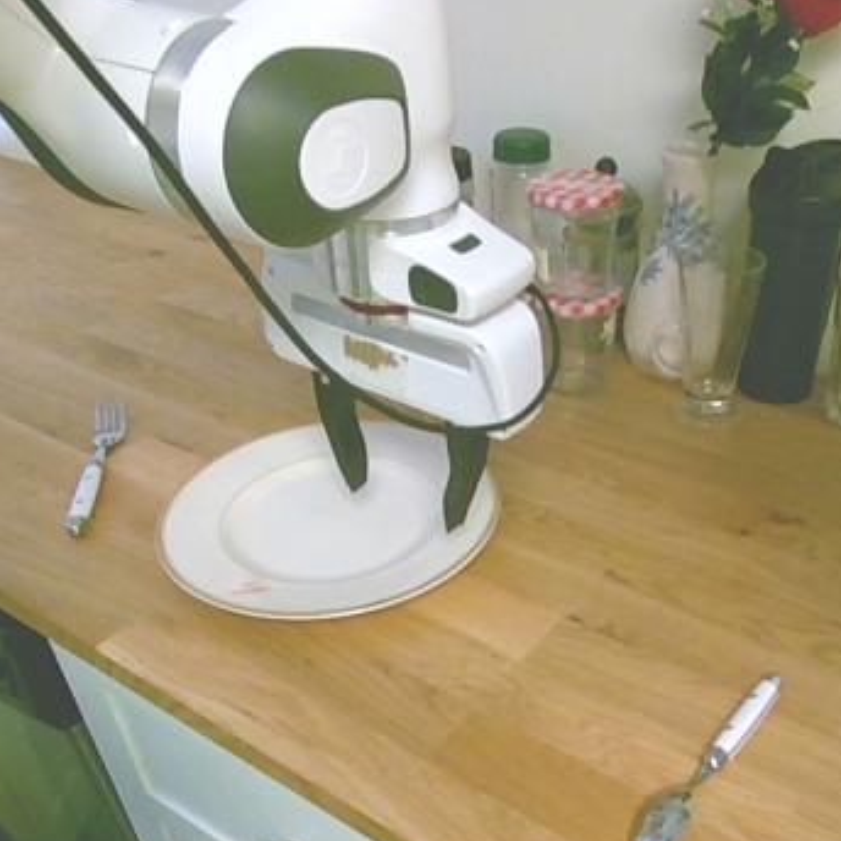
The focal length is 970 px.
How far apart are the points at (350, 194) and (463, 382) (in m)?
0.144
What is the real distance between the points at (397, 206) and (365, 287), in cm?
4.9
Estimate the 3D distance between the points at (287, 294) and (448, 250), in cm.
13.9
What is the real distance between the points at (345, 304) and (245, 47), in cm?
17.5
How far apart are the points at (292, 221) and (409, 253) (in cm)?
9.4
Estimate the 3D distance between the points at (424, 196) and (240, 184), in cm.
12.6
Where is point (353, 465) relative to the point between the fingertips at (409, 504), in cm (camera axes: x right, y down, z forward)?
-3.9, -2.7, -0.5
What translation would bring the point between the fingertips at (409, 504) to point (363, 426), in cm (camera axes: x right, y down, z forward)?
-3.1, -5.4, -1.1
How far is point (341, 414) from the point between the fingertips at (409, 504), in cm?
7.9
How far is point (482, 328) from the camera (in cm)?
52.9
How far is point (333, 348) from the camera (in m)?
0.612
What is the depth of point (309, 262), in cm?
58.6
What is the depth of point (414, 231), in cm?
52.2
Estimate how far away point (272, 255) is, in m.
0.598
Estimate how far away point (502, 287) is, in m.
0.527
